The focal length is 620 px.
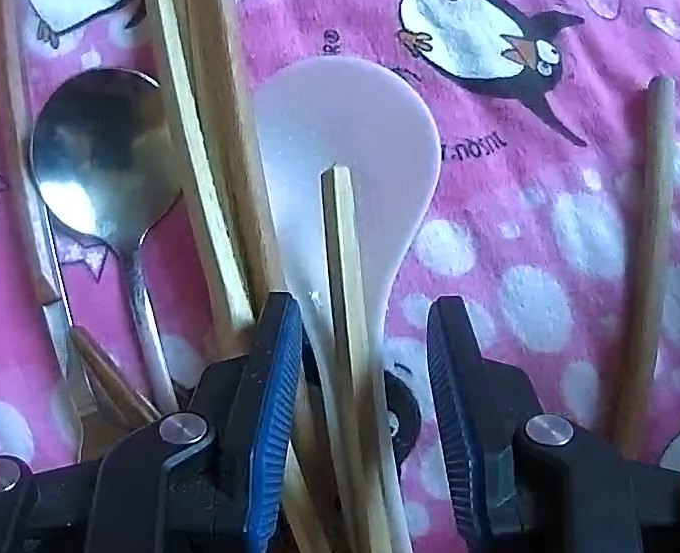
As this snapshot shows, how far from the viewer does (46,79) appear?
0.496 feet

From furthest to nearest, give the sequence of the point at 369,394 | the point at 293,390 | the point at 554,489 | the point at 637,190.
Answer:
the point at 637,190, the point at 369,394, the point at 293,390, the point at 554,489

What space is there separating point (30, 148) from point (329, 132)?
78 mm

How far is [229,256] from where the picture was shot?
0.14 meters

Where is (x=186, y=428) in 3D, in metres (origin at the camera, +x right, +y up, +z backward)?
(-0.022, -0.022, -0.085)

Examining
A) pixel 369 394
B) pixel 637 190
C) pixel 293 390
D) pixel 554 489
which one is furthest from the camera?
pixel 637 190

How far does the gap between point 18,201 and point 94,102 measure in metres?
0.03

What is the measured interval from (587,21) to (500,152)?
2.07 inches

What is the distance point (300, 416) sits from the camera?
0.435 ft

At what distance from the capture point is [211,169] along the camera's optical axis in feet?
0.46

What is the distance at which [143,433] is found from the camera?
0.273 feet

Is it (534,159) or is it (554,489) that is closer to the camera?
(554,489)

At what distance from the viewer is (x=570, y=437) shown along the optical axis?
8.0cm

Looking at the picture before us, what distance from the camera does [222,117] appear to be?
14.2 cm

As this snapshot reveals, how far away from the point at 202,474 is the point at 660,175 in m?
0.14

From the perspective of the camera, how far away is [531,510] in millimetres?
74

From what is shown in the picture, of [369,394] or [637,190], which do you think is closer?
[369,394]

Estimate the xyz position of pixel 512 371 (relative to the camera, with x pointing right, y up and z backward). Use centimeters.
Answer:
(2.8, -1.6, -9.8)

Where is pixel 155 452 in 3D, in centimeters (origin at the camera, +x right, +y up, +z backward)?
(-2.5, -2.5, -8.0)

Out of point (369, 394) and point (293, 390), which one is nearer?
point (293, 390)

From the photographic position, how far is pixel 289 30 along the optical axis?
0.16m

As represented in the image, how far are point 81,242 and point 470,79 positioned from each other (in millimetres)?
110

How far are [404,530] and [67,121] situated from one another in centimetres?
12.4
